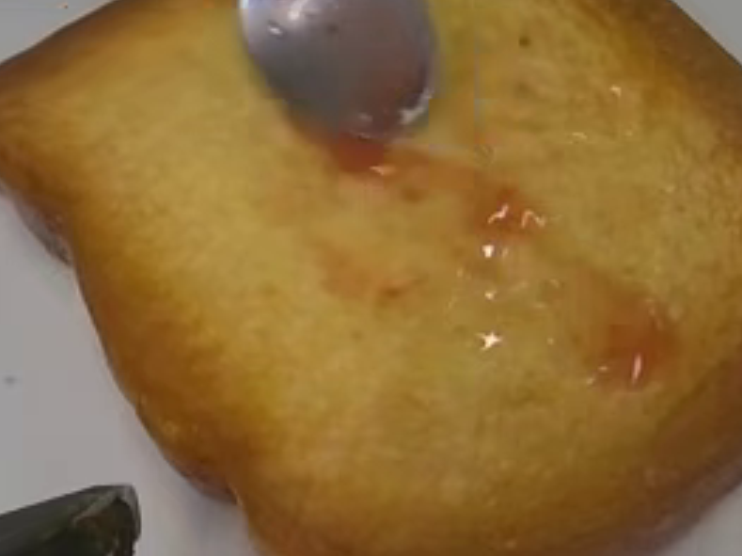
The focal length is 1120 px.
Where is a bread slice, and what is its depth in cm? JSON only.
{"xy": [475, 359], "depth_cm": 15.1}
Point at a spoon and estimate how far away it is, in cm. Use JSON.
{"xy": [337, 32], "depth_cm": 16.9}
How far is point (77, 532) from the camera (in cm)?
8.8
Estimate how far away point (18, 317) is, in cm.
19.1
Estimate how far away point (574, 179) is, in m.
0.163
